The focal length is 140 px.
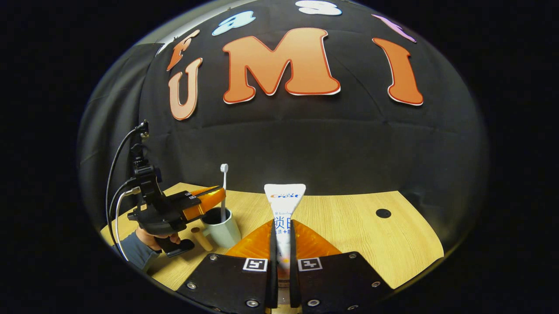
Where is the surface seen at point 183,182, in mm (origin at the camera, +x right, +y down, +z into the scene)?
(-587, 146, 680)

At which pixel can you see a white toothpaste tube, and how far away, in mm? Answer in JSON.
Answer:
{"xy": [283, 203], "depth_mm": 155}

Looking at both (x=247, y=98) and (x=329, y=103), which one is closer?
(x=329, y=103)

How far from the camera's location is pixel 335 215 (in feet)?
1.183

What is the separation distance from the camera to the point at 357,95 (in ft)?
0.988

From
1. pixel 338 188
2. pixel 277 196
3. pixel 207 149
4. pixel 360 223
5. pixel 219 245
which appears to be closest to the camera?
pixel 277 196

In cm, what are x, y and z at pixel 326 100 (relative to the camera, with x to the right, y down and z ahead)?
(12.5, -18.6, 33.6)

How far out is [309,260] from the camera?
6.2 centimetres

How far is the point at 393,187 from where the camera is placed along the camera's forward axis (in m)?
0.390

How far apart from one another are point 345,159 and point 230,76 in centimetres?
48.9

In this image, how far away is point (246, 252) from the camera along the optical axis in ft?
0.248

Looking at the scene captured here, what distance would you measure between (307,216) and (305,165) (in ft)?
0.597

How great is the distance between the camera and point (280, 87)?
0.353m

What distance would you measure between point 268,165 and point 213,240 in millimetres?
325

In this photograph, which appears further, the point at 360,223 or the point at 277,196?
the point at 360,223

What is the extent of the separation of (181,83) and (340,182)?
0.831 m

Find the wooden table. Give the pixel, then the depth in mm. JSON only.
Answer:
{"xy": [357, 226], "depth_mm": 293}

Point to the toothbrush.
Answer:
(224,187)

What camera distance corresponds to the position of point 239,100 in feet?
1.316

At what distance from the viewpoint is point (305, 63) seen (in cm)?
29.8

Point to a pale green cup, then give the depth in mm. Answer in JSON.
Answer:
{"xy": [225, 229], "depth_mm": 240}
